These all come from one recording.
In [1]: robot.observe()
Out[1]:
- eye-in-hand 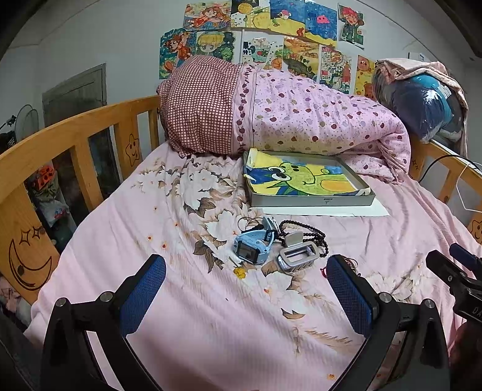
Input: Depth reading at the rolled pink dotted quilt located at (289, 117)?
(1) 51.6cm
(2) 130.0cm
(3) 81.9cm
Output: 1
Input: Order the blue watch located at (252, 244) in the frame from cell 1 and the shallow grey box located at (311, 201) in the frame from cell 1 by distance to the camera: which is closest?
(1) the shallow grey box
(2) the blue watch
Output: 2
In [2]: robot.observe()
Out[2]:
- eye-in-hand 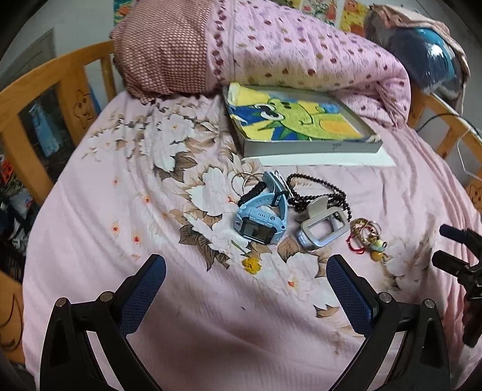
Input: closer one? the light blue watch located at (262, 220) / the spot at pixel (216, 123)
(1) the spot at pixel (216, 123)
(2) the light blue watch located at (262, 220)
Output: 2
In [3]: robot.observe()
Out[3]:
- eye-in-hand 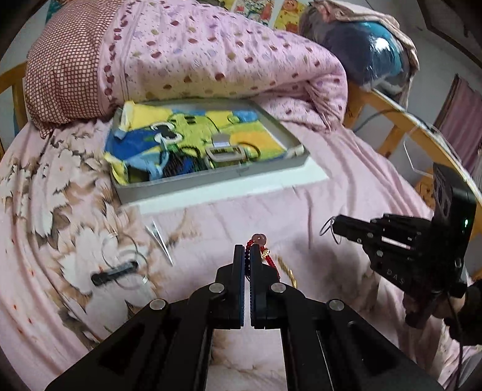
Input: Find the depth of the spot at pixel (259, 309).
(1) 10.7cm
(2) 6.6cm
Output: 2
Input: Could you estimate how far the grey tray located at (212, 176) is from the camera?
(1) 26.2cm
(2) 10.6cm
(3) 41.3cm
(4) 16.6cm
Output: 1
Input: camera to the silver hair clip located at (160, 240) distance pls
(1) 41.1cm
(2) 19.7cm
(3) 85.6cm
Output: 2
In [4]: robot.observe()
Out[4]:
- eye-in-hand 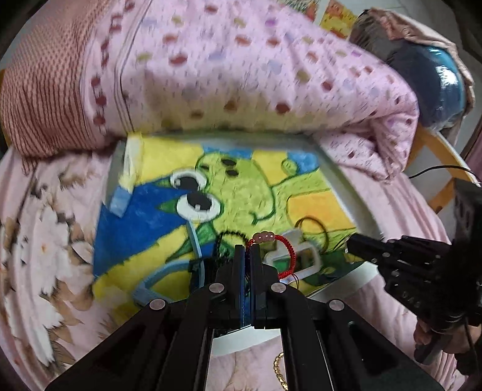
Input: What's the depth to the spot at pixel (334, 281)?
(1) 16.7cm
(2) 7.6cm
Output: 1
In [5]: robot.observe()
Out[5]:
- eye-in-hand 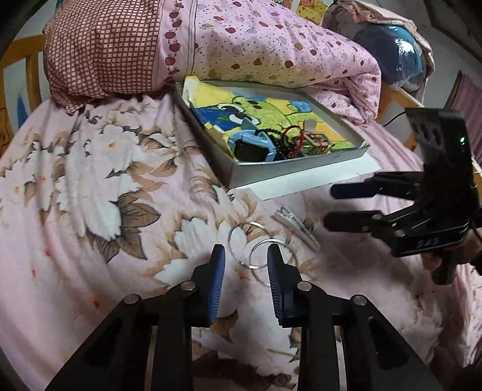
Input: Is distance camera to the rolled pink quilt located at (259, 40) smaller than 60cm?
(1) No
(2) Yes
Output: 2
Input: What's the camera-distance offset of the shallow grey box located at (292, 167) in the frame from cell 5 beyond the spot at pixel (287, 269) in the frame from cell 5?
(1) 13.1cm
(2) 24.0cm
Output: 1
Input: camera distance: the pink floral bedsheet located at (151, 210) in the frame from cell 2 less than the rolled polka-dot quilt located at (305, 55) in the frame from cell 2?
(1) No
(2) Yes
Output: 2
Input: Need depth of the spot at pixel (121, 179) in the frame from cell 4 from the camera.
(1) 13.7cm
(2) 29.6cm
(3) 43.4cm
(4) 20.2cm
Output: 4
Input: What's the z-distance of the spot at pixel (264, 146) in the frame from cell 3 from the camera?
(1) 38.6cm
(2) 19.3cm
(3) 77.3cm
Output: 1
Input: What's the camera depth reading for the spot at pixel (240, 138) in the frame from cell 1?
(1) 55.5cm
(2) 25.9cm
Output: 1
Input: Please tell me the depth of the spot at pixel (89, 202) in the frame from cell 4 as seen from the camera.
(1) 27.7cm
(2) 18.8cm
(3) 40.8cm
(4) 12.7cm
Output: 2
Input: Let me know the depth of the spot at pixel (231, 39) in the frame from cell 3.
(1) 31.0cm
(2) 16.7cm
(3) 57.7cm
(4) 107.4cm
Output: 1
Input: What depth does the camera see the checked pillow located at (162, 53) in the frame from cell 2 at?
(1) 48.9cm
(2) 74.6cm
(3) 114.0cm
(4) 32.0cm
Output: 4
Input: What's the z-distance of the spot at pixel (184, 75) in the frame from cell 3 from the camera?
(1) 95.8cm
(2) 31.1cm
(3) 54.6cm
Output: 2
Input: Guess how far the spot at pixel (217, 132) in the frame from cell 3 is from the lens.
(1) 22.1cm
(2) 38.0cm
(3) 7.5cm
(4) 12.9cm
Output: 2
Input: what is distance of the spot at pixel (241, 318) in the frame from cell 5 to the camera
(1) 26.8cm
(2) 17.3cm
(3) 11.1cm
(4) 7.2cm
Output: 3
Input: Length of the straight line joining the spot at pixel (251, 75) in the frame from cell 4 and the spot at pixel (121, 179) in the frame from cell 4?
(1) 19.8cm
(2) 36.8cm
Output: 1
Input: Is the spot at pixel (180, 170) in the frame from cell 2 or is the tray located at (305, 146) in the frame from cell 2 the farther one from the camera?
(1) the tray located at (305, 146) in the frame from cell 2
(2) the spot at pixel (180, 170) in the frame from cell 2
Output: 1
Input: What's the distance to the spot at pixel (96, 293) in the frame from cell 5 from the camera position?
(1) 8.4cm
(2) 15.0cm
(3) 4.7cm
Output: 1
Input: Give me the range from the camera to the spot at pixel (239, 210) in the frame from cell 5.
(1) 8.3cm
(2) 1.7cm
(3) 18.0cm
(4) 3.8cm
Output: 3
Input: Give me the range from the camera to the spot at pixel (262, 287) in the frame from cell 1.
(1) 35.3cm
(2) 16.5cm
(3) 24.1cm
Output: 3
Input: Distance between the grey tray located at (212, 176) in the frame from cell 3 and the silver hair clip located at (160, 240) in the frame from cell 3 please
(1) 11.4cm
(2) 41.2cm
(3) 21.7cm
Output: 1
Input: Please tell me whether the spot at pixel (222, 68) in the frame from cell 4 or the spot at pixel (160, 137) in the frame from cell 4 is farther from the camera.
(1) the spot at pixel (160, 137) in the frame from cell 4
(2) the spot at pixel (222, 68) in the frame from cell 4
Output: 1
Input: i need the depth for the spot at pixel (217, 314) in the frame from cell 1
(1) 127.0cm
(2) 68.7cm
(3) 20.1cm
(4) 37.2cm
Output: 3
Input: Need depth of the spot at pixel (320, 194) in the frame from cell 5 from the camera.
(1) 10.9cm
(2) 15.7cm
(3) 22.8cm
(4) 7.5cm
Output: 3
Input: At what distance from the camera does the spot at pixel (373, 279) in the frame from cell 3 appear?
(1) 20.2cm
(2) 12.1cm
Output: 1
